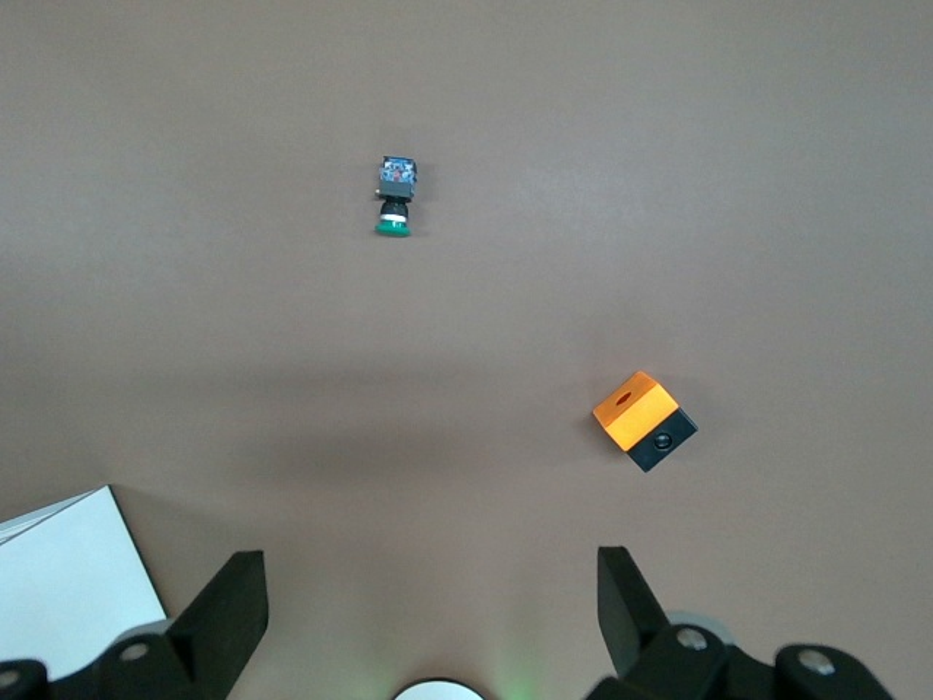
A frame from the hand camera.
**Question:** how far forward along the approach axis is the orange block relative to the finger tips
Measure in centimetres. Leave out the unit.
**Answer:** 40.4

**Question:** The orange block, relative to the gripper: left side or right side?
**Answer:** right

